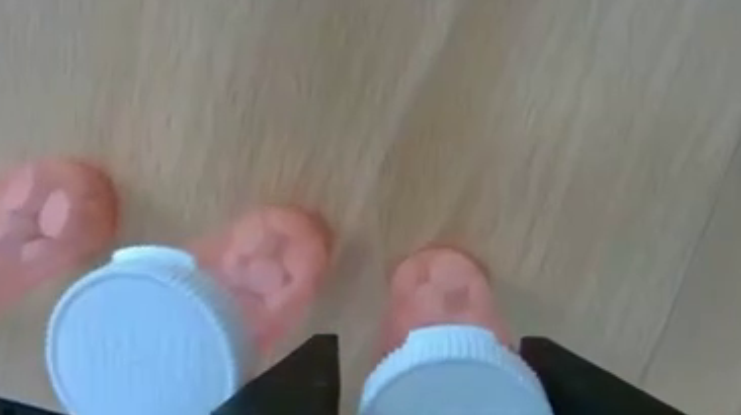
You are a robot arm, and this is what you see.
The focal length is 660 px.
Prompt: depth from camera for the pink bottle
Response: About 8 cm.

